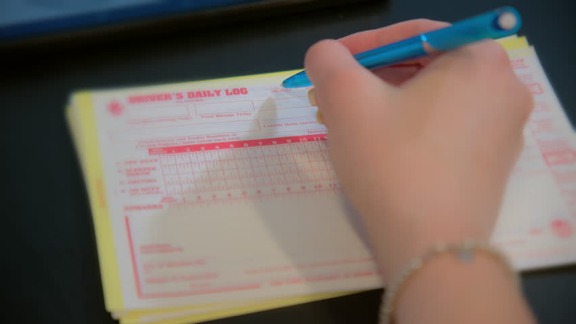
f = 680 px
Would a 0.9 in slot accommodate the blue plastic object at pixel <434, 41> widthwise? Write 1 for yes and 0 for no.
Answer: 1
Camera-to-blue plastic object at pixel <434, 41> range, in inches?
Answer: 14.3 in
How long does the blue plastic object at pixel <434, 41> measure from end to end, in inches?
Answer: 5.1 in
